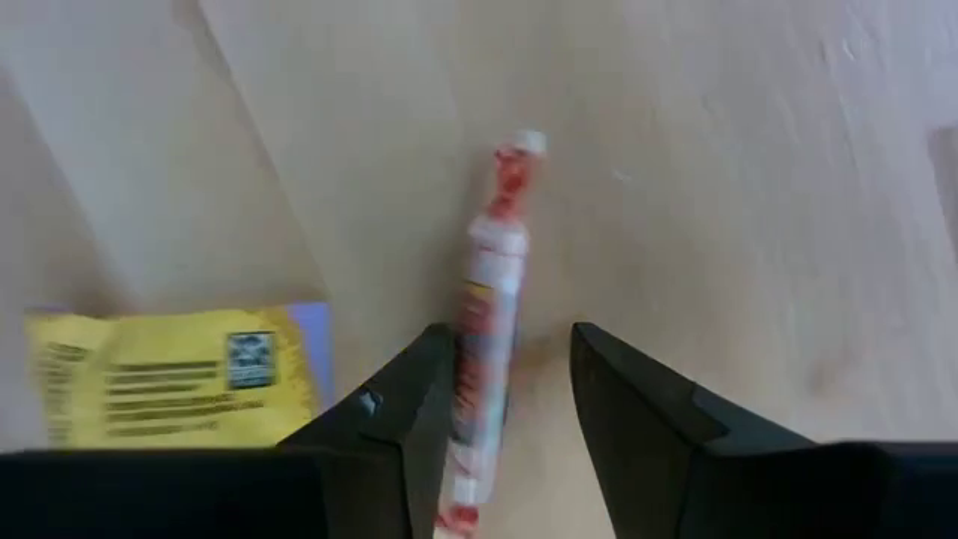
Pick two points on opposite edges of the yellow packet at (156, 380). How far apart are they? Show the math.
Actual size ≈ 5.8 cm
Opposite edges: (41, 384), (310, 375)
Apparent size = √((310 − 41)² + (384 − 375)²) = 269 px
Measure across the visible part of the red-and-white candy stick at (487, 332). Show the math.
Actual size ≈ 1.3 cm
Opposite edges: (456, 328), (515, 337)
Apparent size = √((515 − 456)² + (337 − 328)²) = 60 px
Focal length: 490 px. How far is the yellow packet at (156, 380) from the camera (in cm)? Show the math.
Distance = focal length × actual size ÷ apparent size = 490 × 5.8 ÷ 269 = 10.6 cm
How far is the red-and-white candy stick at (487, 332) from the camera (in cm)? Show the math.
Distance = focal length × actual size ÷ apparent size = 490 × 1.3 ÷ 60 = 10.6 cm
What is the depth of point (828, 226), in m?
0.10
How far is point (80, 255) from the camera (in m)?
0.12
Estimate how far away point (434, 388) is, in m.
0.08
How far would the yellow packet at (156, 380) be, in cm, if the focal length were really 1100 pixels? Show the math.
Distance = focal length × actual size ÷ apparent size = 1100 × 5.8 ÷ 269 = 23.7 cm
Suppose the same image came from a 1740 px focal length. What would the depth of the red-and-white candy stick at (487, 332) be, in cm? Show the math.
Distance = focal length × actual size ÷ apparent size = 1740 × 1.3 ÷ 60 = 37.7 cm
